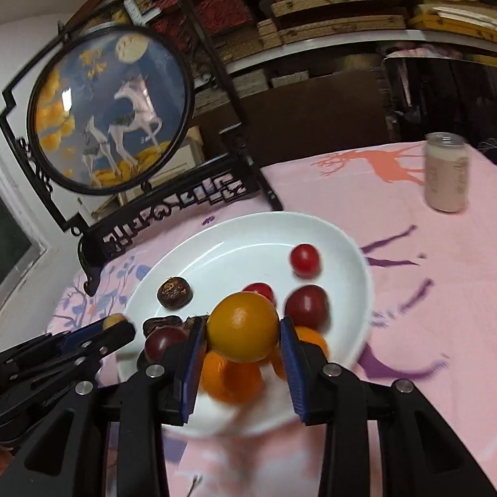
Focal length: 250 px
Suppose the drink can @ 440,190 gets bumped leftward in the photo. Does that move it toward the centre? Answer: Yes
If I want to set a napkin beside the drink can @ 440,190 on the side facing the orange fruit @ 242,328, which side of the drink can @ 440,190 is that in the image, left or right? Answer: Left
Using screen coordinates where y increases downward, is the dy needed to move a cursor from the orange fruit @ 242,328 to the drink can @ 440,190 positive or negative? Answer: Negative
